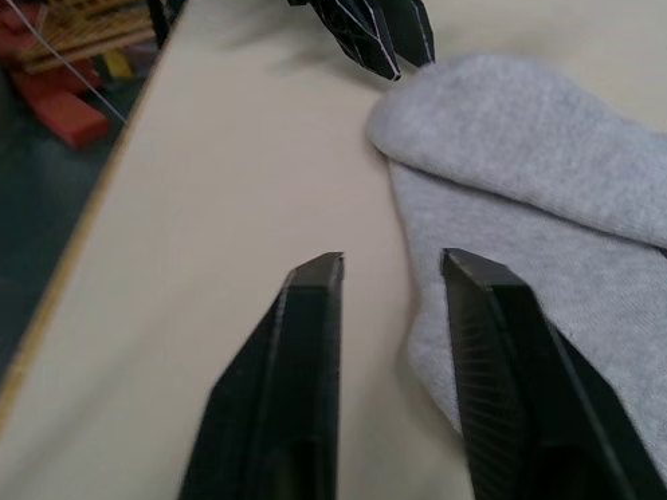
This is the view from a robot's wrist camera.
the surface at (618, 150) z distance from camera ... 7.0 inches
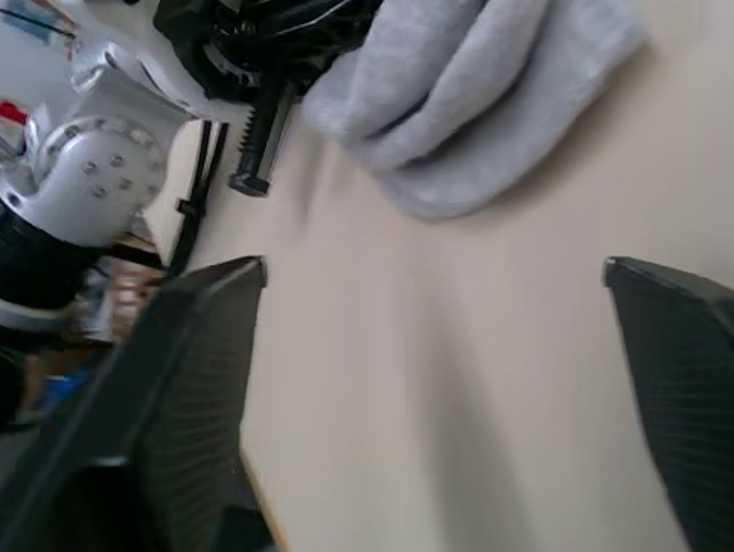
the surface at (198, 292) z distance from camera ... 3.1 inches
